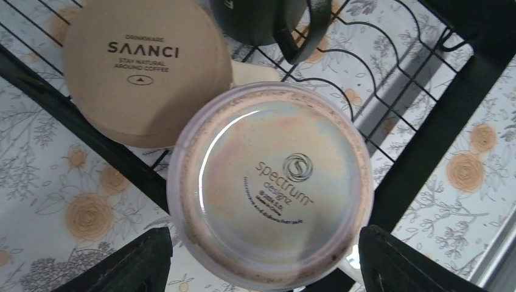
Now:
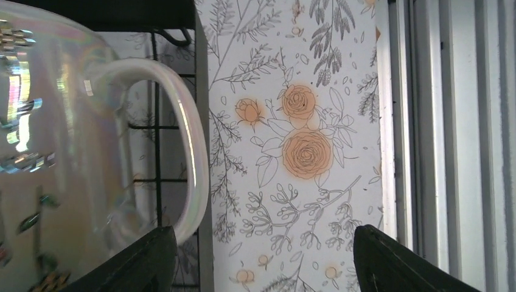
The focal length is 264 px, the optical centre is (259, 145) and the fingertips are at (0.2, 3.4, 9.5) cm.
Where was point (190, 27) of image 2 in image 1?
[474, 46]
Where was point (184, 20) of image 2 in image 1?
[478, 37]
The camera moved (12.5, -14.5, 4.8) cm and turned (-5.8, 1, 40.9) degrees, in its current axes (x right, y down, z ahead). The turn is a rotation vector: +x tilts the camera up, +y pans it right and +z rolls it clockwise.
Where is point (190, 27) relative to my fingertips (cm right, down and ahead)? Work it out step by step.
Match in image 1: (474, 46)
Lens distortion: small
With the camera's turn undone = (474, 46) rotated by (5.8, -1, -40.9) degrees = (349, -107)
Parallax in x = 349 - 190 = 159 px
Pixels from centre = 349 - 259 = 90 px
Depth = (focal length * move right - pixels from centre * move ahead) / parallax = (264 * 12.5 - 90 * 4.8) / 159 = (3300 - 432) / 159 = 2868 / 159 = 18.0 cm
Right of the camera = (x - centre x) * depth / focal length = (190 - 259) * 18.0 / 264 = -4.7 cm
Down from the camera = (y - centre y) * depth / focal length = (27 - 145) * 18.0 / 264 = -8.0 cm
Offset = (right, down, depth) - fingertips = (-4.7, -8.0, 18.0) - (0.2, 3.4, 9.5) = (-4.9, -11.4, 8.5) cm
Between the fingers? no
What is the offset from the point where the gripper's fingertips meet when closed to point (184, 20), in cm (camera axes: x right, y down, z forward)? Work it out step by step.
Match in image 1: (478, 37)
Lens distortion: small
With the camera's turn undone = (478, 37) rotated by (5.8, -1, -40.9) degrees = (346, -118)
Parallax in x = 346 - 184 = 162 px
Pixels from centre = 346 - 259 = 87 px
Depth = (focal length * move right - pixels from centre * move ahead) / parallax = (264 * 12.5 - 87 * 4.8) / 162 = (3300 - 417.6) / 162 = 2882.4 / 162 = 17.8 cm
Right of the camera = (x - centre x) * depth / focal length = (184 - 259) * 17.8 / 264 = -5.1 cm
Down from the camera = (y - centre y) * depth / focal length = (20 - 145) * 17.8 / 264 = -8.4 cm
Offset = (right, down, depth) - fingertips = (-5.1, -8.4, 17.8) - (0.2, 3.4, 9.5) = (-5.3, -11.8, 8.3) cm
Between the fingers? no
